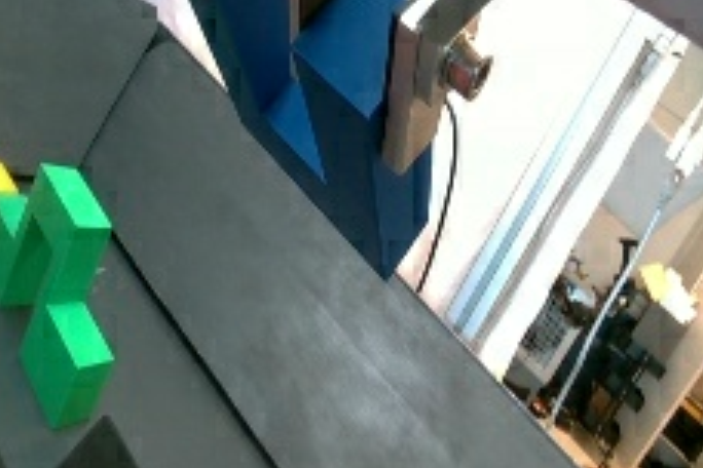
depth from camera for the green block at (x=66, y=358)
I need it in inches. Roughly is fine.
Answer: It's 13 inches away.
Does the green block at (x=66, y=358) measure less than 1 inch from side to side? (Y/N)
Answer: N.
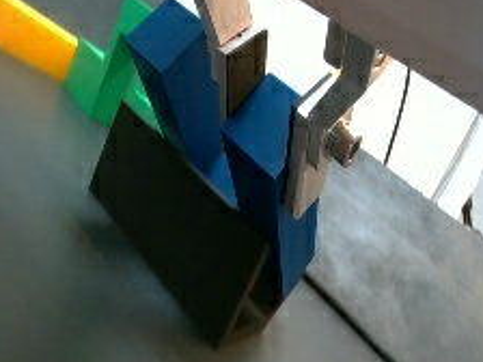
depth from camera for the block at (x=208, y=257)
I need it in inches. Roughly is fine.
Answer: It's 7 inches away.
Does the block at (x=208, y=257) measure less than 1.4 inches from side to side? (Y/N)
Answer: N.
